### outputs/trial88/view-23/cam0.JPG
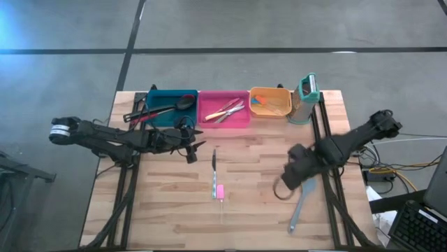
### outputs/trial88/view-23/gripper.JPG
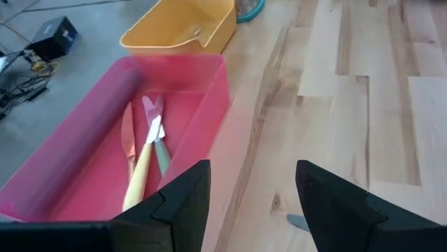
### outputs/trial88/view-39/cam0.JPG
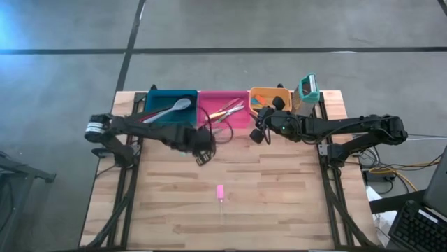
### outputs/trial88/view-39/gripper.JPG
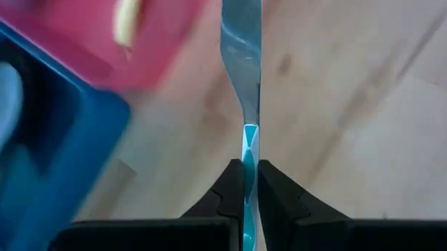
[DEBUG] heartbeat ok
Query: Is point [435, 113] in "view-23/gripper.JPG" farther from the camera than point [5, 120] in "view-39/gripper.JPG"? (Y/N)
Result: Y
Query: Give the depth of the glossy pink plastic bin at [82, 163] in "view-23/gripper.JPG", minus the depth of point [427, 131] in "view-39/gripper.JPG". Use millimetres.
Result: 172mm
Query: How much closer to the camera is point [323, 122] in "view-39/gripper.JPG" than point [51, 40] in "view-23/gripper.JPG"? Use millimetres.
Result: 2484mm
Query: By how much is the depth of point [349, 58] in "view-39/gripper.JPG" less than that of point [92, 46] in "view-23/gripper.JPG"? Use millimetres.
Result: 2594mm
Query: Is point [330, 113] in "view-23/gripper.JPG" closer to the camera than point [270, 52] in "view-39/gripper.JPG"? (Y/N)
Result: N
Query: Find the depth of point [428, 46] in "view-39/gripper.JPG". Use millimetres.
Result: 182mm
